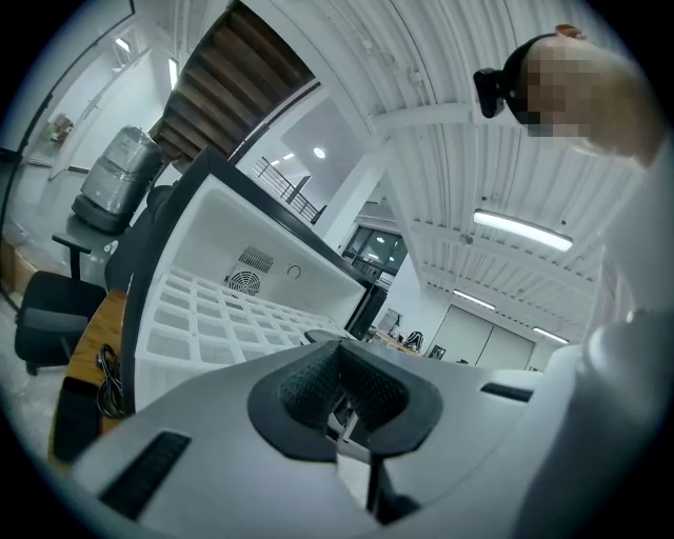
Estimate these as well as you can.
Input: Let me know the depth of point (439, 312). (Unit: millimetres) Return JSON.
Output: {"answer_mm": 4894}
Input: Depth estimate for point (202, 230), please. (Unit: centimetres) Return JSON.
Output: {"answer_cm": 26.9}
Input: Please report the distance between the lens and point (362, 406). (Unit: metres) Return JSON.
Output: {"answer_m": 0.079}
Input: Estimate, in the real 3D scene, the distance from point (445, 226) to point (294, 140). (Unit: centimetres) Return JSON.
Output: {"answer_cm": 314.0}
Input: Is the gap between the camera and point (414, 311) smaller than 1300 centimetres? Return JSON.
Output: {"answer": true}
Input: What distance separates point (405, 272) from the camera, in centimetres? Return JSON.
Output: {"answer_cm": 542.9}
